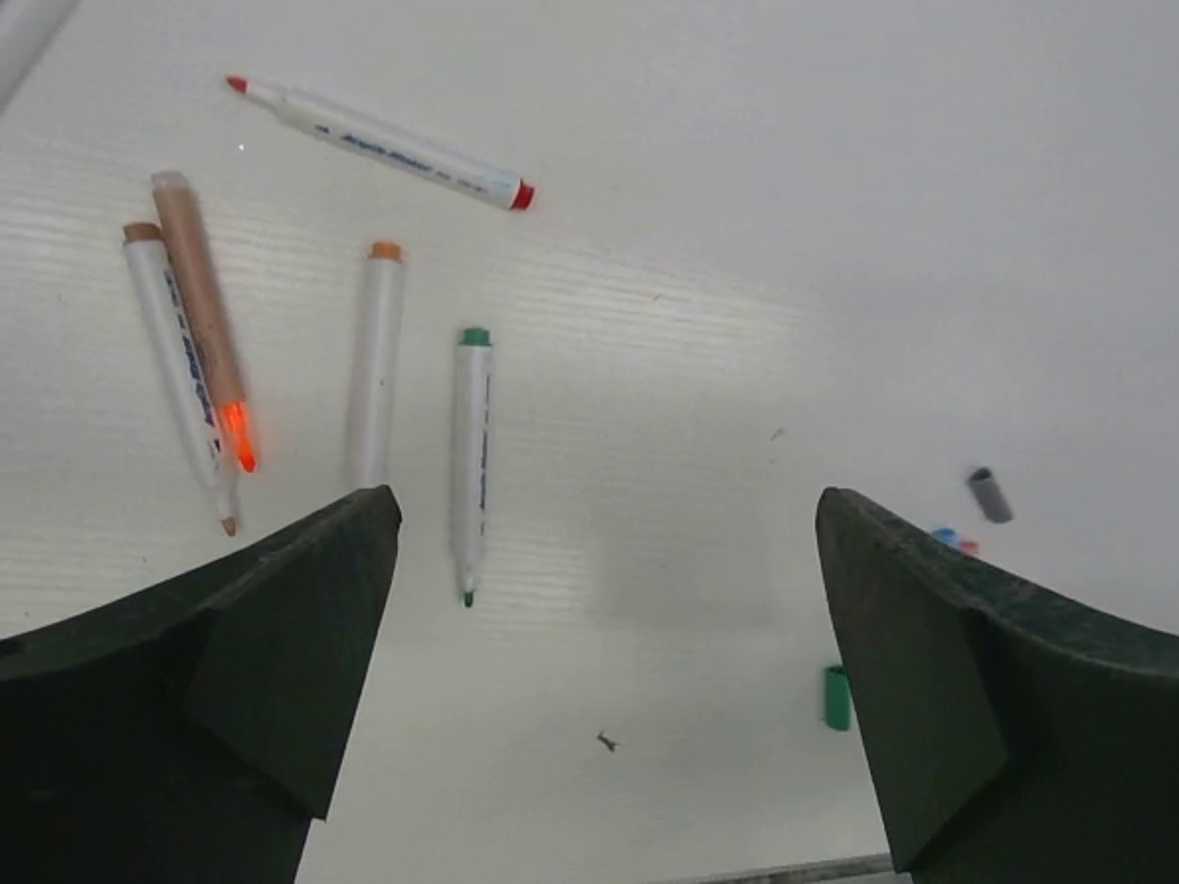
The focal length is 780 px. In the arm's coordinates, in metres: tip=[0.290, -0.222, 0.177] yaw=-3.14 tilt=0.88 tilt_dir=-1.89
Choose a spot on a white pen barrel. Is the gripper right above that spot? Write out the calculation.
White pen barrel: pixel (374, 374)
Going straight down, the gripper lands at: (469, 432)
Error right in the picture: about -0.036 m
Error up in the picture: about 0.024 m
Picture right, in the arm's axes = (cos(yaw), sin(yaw)) = (cos(-3.14), sin(-3.14)) = (-1.000, -0.002)
Picture up, in the arm's axes = (-sin(yaw), cos(yaw)) = (0.002, -1.000)
Move = error right * picture right + error up * picture up = -0.036 * (-1.000, -0.002) + 0.024 * (0.002, -1.000) = (0.036, -0.024) m
Target = tip + move = (0.290, -0.222) + (0.036, -0.024) = (0.326, -0.246) m
Distance to move = sqrt(0.036^2 + (-0.024)^2) = 0.043 m
Lined up (within 0.02 m)? 0.043 >= 0.02, so no
